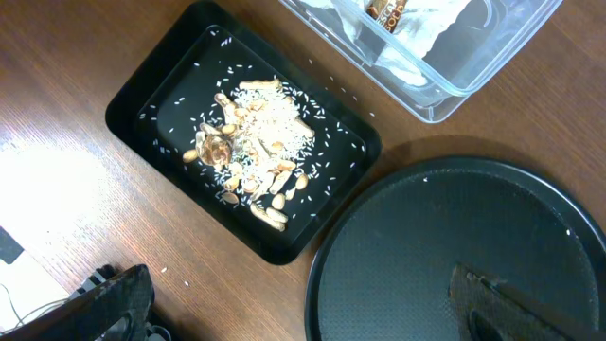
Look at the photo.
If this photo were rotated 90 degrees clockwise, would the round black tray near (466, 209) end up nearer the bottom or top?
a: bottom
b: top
a: bottom
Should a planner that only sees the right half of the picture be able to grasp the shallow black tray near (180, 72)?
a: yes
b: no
b: no
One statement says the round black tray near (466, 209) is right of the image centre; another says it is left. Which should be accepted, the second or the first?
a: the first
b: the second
a: the first
